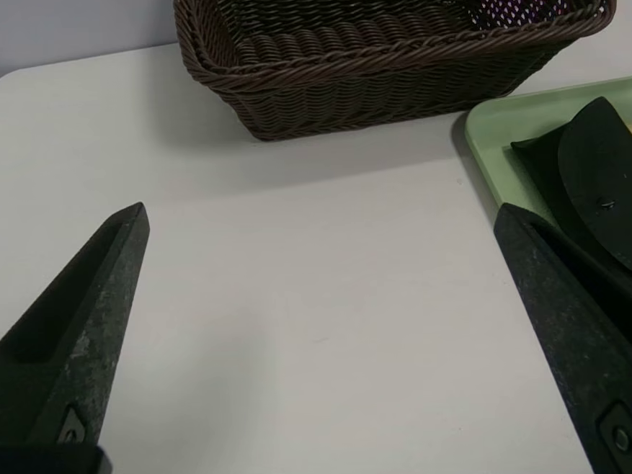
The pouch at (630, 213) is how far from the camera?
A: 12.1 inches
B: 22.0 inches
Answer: A
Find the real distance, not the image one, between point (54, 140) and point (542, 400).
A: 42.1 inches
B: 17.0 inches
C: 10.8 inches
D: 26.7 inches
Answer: B
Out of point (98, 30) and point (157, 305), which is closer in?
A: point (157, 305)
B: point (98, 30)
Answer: A
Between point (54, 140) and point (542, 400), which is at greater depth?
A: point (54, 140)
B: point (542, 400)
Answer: A
